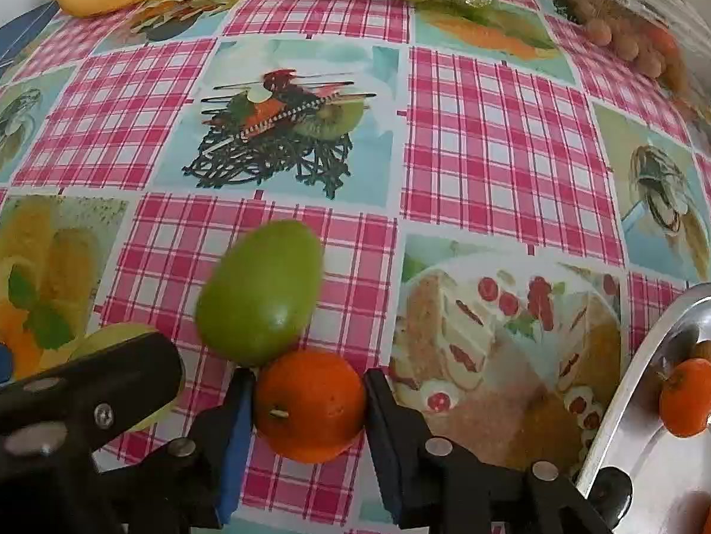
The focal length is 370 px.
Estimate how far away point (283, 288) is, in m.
0.109
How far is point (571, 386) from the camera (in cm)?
11.8
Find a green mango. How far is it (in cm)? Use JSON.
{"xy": [262, 291], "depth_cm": 10.7}
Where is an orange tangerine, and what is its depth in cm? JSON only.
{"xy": [310, 404], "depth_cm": 9.9}
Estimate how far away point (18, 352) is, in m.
0.146
